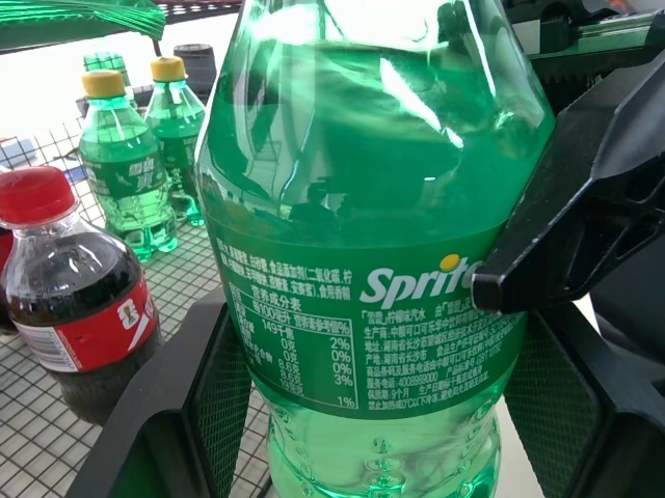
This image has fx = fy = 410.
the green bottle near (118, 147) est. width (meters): 0.057
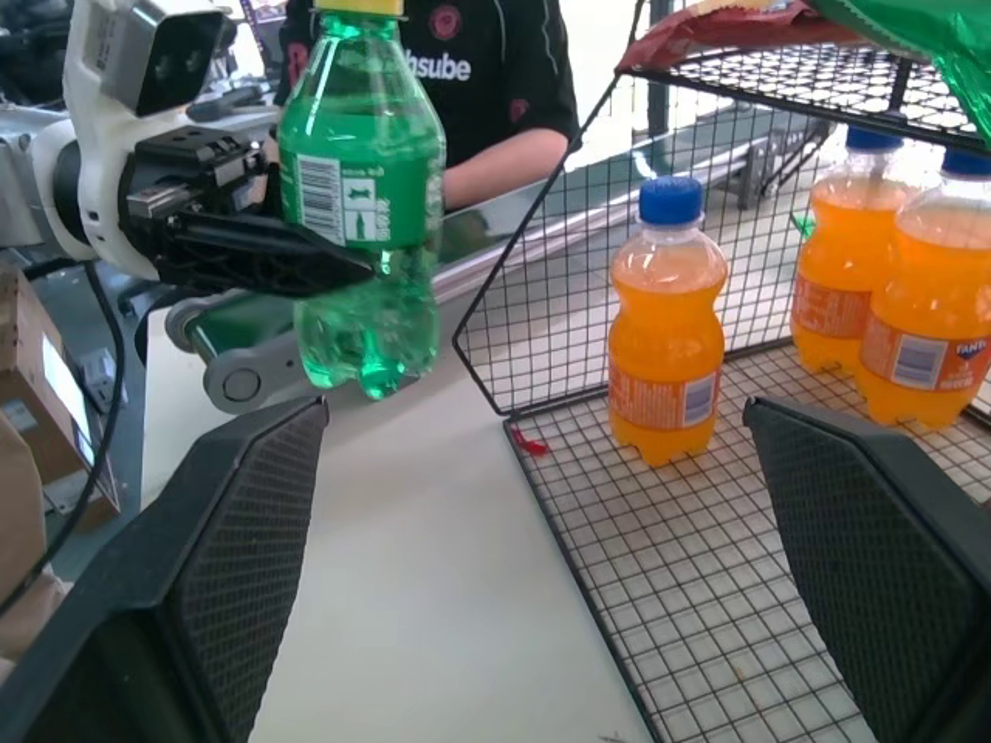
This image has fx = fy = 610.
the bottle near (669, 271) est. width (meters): 0.053
